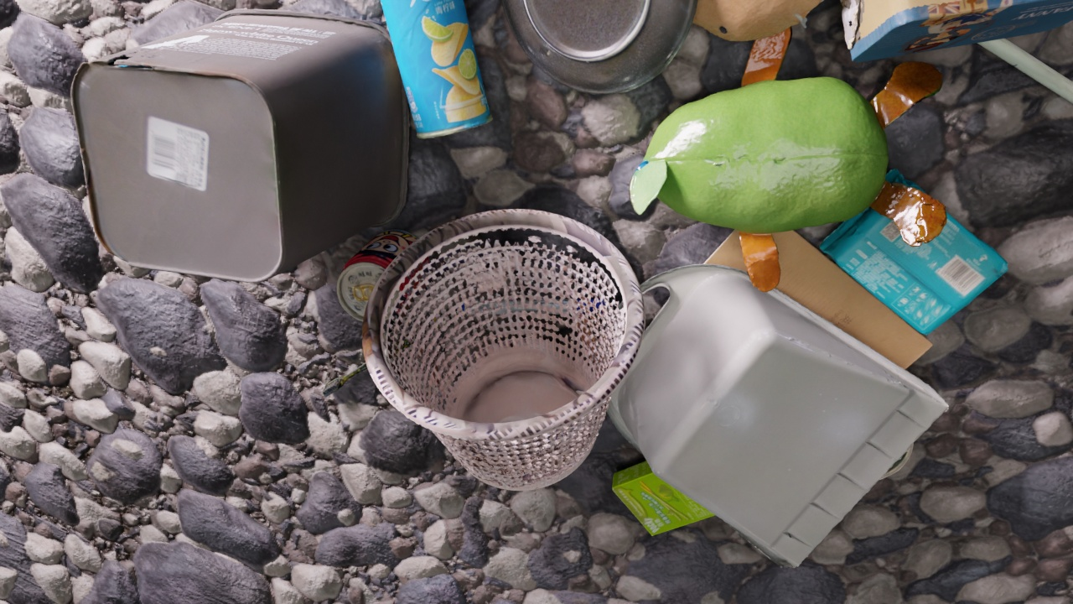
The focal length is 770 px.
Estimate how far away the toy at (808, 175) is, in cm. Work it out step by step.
Opposite edges: (632, 203), (942, 205)
Actual size ≈ 25.7 cm
Size in the image = √((942 - 632)² + (205 - 203)²) = 310 px
Distance = focal length · actual size / size in the image = 770 · 25.7 / 310 = 63.8 cm
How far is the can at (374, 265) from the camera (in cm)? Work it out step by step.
Opposite edges: (405, 231), (350, 315)
Actual size ≈ 9.6 cm
Size in the image = √((405 - 350)² + (315 - 231)²) = 100 px
Distance = focal length · actual size / size in the image = 770 · 9.6 / 100 = 73.9 cm
